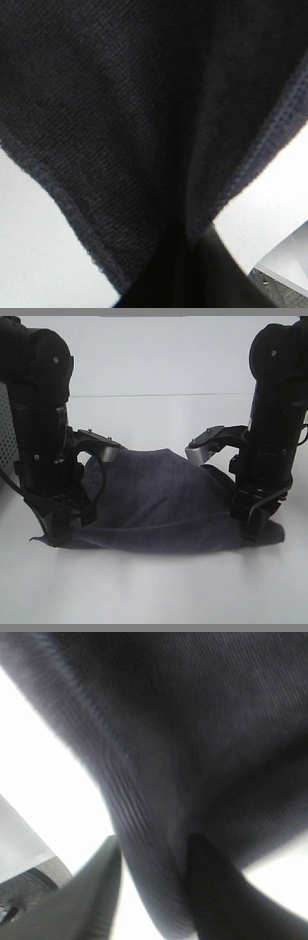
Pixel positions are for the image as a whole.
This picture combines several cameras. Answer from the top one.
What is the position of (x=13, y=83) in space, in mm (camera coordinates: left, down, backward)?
(43, -22, -126)

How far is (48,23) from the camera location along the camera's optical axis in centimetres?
12.6

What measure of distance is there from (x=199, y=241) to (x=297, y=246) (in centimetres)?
45.0

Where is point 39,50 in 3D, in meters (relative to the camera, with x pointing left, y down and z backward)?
(0.035, -0.032, -0.126)

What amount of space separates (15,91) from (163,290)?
0.260ft

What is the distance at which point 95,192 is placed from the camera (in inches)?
4.86

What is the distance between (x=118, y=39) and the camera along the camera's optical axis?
0.127 metres

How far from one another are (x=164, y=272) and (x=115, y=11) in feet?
0.267

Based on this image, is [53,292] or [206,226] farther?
[53,292]

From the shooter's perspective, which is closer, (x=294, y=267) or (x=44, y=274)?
(x=44, y=274)

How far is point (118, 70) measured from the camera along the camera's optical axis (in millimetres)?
128

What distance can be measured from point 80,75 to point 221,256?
7.1 centimetres

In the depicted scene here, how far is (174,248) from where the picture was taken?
9.9 centimetres

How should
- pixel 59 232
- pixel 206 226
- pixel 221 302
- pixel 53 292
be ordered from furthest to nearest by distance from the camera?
pixel 53 292 > pixel 59 232 > pixel 206 226 > pixel 221 302

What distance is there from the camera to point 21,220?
18.4 centimetres

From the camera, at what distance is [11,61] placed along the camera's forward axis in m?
0.126

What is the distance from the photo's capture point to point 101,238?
0.121 m
